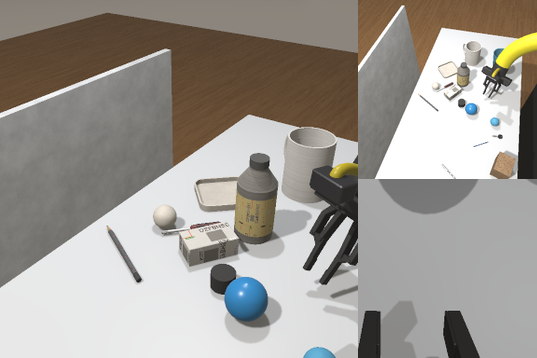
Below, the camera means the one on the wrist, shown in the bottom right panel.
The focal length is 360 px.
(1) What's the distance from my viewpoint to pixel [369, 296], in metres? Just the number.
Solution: 0.172
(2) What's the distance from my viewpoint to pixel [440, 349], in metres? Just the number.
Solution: 0.176
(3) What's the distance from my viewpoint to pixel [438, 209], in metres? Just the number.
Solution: 0.180
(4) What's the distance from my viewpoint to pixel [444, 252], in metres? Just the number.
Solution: 0.180
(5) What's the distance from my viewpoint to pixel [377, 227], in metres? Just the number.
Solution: 0.174
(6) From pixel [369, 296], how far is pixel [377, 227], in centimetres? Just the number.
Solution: 3.4
